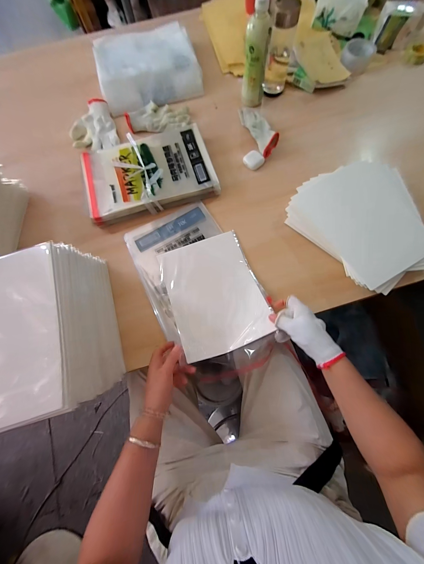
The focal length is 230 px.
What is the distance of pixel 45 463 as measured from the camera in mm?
1151

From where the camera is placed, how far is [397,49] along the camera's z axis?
0.738 metres

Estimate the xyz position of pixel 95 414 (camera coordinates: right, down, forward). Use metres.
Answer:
(-0.604, 0.689, 1.178)

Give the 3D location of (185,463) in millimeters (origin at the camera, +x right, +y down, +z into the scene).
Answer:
(-54, 369, 460)

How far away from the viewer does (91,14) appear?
175.6cm

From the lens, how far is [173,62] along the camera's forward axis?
67.3 cm

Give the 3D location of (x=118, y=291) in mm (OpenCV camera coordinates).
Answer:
(-223, 23, 536)

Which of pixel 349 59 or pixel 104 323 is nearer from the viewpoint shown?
pixel 104 323

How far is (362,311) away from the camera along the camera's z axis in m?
0.899

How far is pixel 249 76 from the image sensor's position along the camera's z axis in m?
0.621

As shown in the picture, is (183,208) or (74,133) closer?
(183,208)

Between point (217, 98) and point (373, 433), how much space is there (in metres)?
0.910

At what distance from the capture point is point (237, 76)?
0.736 metres

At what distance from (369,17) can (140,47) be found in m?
0.780

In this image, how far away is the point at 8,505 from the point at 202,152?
1761 mm

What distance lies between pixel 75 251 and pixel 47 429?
4.064 ft

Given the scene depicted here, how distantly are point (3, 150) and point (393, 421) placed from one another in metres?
1.695

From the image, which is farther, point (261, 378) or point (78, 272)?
point (261, 378)

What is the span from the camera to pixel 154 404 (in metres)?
0.364

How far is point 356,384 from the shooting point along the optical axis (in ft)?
1.166

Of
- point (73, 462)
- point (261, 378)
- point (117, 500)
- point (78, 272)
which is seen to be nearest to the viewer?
point (117, 500)

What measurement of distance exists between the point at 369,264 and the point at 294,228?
178 millimetres

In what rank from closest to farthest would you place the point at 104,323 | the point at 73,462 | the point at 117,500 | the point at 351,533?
the point at 351,533 → the point at 117,500 → the point at 104,323 → the point at 73,462
